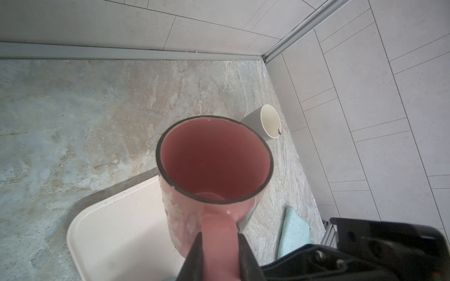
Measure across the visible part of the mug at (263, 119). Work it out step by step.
True size ≈ 8.7 cm
Opposite edges: (252, 111), (280, 132)
Apparent size = sqrt((280 - 252)^2 + (132 - 111)^2) = 35 px
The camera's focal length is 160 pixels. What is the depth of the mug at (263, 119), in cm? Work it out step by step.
Depth = focal length * true size / apparent size = 160 * 8.7 / 35 = 39.8 cm
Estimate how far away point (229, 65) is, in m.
0.49
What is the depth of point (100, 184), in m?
0.25
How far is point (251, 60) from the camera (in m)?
0.58
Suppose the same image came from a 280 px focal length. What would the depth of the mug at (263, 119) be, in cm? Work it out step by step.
Depth = focal length * true size / apparent size = 280 * 8.7 / 35 = 69.6 cm
